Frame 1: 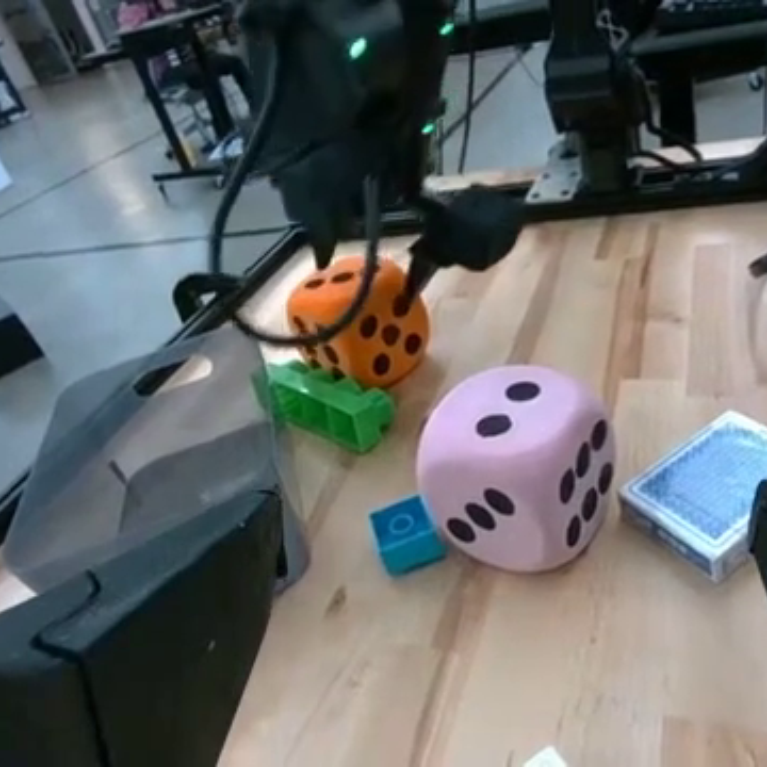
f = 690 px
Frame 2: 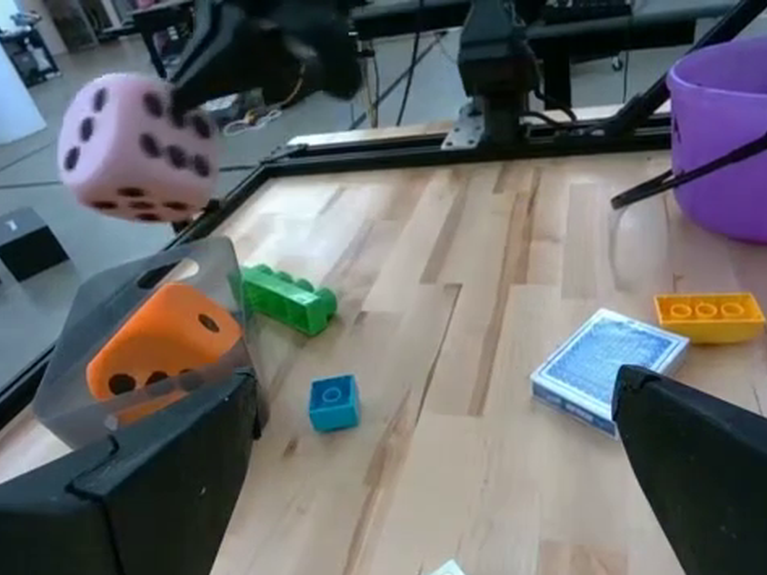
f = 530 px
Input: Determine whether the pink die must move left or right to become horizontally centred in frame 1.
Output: left
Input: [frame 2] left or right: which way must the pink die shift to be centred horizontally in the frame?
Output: right
